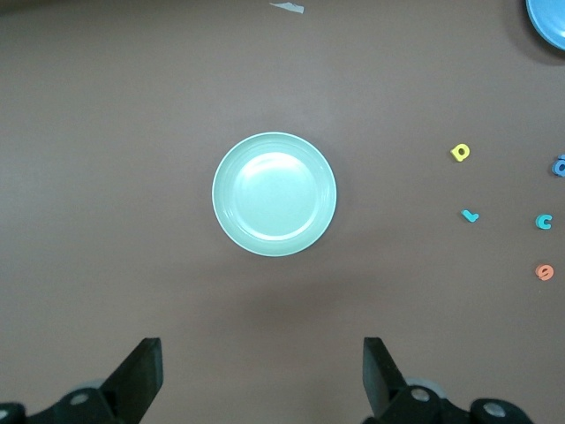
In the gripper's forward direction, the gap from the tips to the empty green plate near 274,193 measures 15.8 inches.
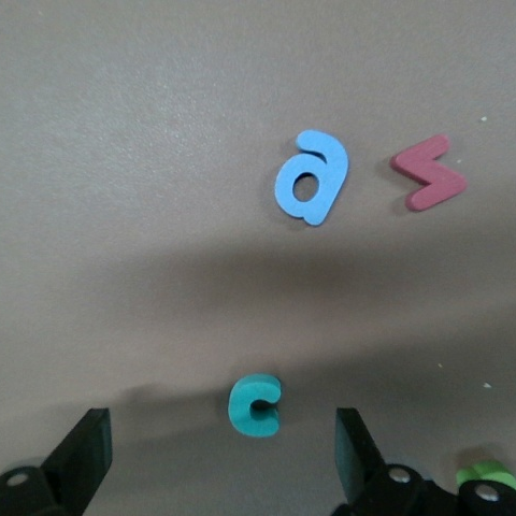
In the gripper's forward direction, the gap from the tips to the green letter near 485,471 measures 0.6 inches.
